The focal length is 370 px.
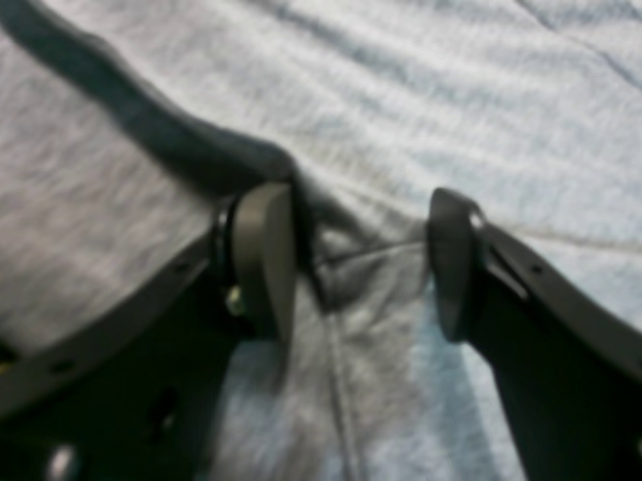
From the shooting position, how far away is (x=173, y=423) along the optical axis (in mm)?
75

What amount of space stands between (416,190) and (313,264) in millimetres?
53

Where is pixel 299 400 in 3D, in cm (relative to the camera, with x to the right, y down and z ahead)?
(-0.5, 4.2, 9.8)

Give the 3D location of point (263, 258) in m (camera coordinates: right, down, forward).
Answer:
(-0.012, 0.004, 0.083)

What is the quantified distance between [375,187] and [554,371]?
0.282ft

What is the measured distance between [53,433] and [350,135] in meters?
0.116

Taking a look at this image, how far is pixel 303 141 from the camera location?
0.444 ft

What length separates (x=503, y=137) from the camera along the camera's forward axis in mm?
152

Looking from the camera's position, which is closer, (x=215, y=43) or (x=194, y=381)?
(x=194, y=381)

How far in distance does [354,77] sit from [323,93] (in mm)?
18

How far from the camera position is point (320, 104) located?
0.458ft

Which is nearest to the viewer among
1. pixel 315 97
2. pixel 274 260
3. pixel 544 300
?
pixel 544 300

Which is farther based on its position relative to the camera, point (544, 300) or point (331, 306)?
point (331, 306)

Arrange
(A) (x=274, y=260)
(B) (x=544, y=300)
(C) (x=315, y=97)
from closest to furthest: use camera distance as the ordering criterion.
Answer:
(B) (x=544, y=300)
(A) (x=274, y=260)
(C) (x=315, y=97)

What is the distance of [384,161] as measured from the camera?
0.446 ft

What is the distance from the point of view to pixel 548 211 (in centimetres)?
14.4

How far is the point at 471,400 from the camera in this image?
0.359ft

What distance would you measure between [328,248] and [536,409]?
0.212ft

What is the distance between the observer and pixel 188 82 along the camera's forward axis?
0.138 m

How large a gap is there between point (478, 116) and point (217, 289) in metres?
0.132

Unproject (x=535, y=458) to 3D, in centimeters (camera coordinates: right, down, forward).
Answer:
(4.3, 4.4, 6.9)

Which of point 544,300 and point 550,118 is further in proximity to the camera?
point 550,118

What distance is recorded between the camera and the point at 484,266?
0.080m
